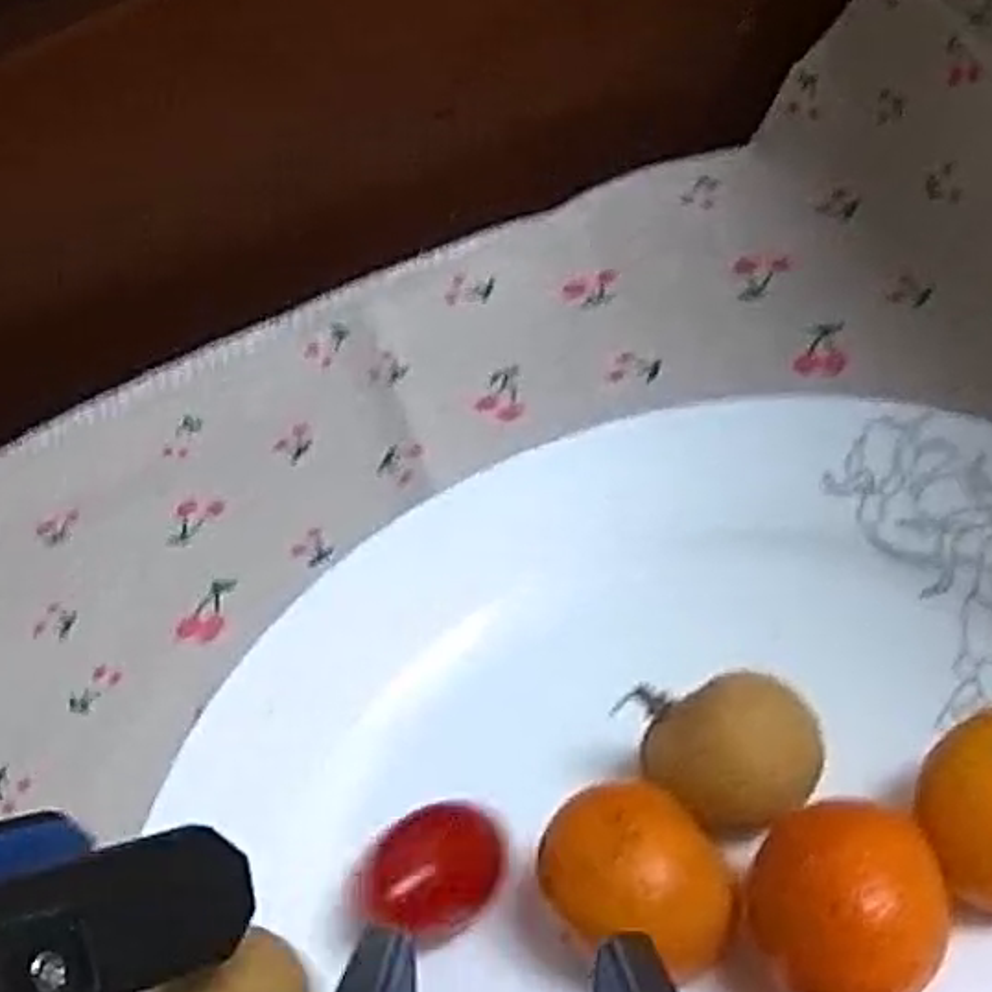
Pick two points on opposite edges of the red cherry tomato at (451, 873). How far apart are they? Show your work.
True span ≈ 2.1 cm
Edges: (375, 847), (497, 890)
Span in the image = √((497 − 375)² + (890 − 847)²) = 129 px
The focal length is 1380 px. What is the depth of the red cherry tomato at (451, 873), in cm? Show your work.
Depth = focal length × true span ÷ span in the image = 1380 × 2.1 ÷ 129 = 22.5 cm
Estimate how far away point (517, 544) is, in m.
0.278
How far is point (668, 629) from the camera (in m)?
0.258
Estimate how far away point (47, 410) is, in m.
0.419
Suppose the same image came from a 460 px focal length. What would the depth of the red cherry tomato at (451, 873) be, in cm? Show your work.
Depth = focal length × true span ÷ span in the image = 460 × 2.1 ÷ 129 = 7.5 cm
